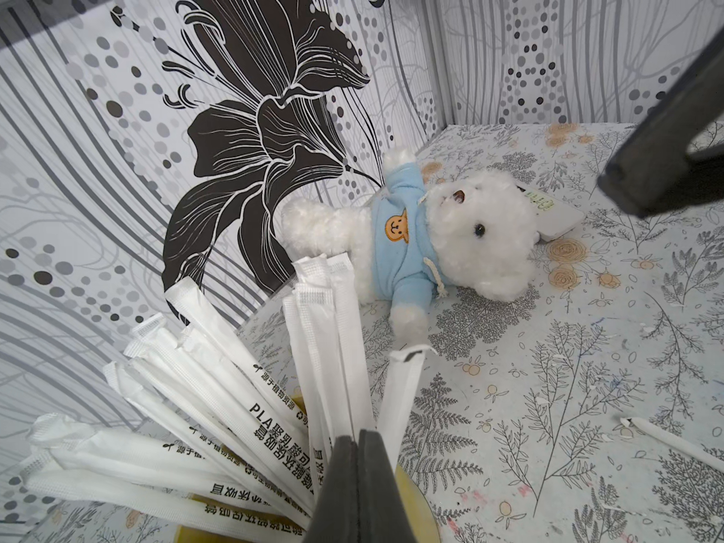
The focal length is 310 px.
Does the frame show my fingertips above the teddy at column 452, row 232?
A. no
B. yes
A.

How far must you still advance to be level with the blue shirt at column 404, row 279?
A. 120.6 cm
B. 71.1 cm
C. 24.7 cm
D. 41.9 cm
C.

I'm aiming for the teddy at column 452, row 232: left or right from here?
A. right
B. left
A.

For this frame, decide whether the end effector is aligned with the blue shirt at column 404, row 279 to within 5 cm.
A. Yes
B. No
B.

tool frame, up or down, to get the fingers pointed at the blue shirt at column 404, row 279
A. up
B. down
B.

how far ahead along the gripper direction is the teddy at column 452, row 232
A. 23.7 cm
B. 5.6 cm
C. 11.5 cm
A.

